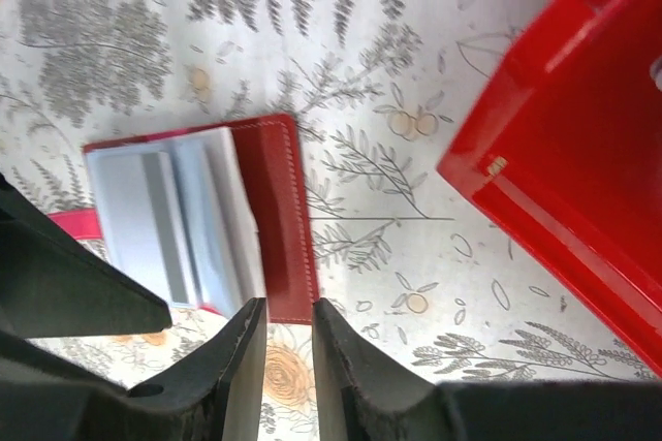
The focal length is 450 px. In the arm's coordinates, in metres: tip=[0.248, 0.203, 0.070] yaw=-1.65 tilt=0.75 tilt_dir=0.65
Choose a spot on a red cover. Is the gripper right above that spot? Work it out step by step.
Red cover: at (582, 159)
Going straight down, the gripper lands at: (367, 251)
Gap right in the picture: about 0.076 m
Gap up in the picture: about 0.046 m
Picture right, in the arm's axes = (cos(yaw), sin(yaw)) = (cos(-1.65), sin(-1.65)) = (-0.079, -0.997)
Picture up, in the arm's axes = (-sin(yaw), cos(yaw)) = (0.997, -0.079)
Move = gap right * picture right + gap up * picture up = 0.076 * (-0.079, -0.997) + 0.046 * (0.997, -0.079) = (0.040, -0.079) m
Target = tip + move = (0.248, 0.203) + (0.040, -0.079) = (0.288, 0.124) m
Distance to move = sqrt(0.040^2 + (-0.079)^2) = 0.089 m
Lined up (within 0.02 m)? 0.089 >= 0.02, so no
